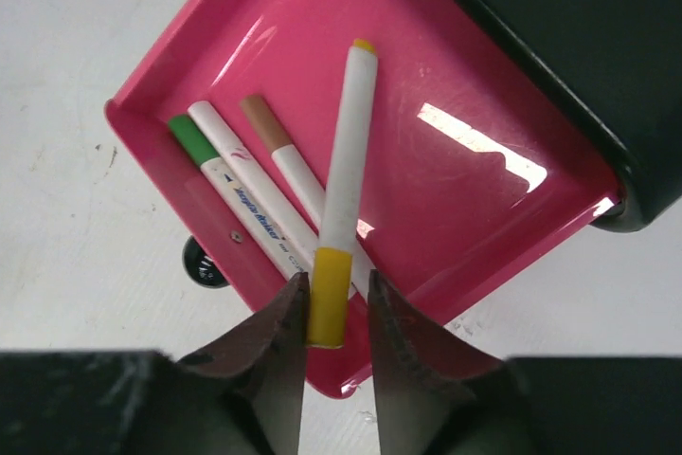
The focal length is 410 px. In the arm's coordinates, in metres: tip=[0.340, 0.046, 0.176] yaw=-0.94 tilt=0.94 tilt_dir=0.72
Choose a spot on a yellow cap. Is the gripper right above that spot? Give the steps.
Yellow cap: pixel (332, 260)
Going straight down, the gripper lands at: (339, 279)
Gap right in the image: about 0.000 m
Gap up in the image: about 0.008 m
Image right, in the arm's axes = (cos(yaw), sin(yaw)) = (cos(-0.94), sin(-0.94)) = (0.590, -0.808)
Image up, in the arm's axes = (-sin(yaw), cos(yaw)) = (0.808, 0.590)
Move = gap right * image right + gap up * image up = 0.000 * (0.590, -0.808) + 0.008 * (0.808, 0.590) = (0.006, 0.005) m
New position = tip + move = (0.340, 0.046) + (0.006, 0.005) = (0.346, 0.051) m
Length of the move = sqrt(0.006^2 + 0.005^2) = 0.008 m
Lined up (within 0.02 m)? 0.008 < 0.02, so yes
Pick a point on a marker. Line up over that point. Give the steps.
Marker: pixel (349, 155)
Going straight down, the gripper lands at: (339, 279)
Gap right in the image: about 0.004 m
Gap up in the image: about 0.046 m
Image right, in the arm's axes = (cos(yaw), sin(yaw)) = (cos(-0.94), sin(-0.94)) = (0.590, -0.808)
Image up, in the arm's axes = (-sin(yaw), cos(yaw)) = (0.808, 0.590)
Move = gap right * image right + gap up * image up = 0.004 * (0.590, -0.808) + 0.046 * (0.808, 0.590) = (0.040, 0.024) m
New position = tip + move = (0.340, 0.046) + (0.040, 0.024) = (0.380, 0.070) m
Length of the move = sqrt(0.040^2 + 0.024^2) = 0.047 m
Lined up before the move (within 0.02 m)? 0.047 >= 0.02, so no
